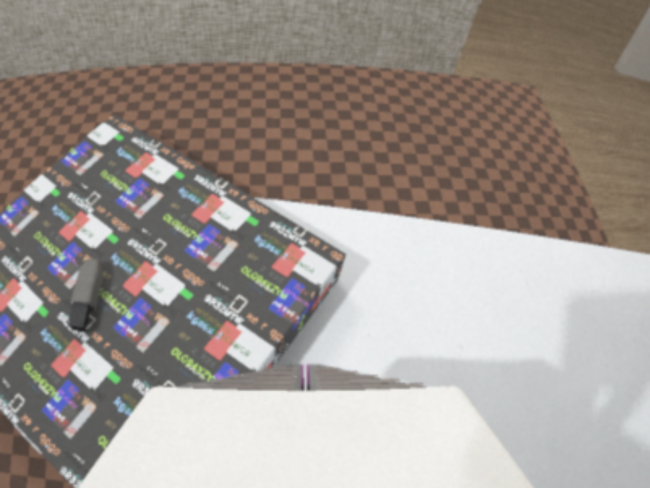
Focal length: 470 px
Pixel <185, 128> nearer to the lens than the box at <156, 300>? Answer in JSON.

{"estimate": false}

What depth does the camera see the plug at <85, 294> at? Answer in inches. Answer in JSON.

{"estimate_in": 7.8}

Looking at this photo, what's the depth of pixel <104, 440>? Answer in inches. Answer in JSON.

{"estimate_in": 6.9}

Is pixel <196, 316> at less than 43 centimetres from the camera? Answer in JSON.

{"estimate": true}

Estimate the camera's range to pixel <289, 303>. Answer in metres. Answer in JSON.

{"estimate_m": 0.221}

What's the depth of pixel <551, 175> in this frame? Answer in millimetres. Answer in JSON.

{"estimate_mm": 339}

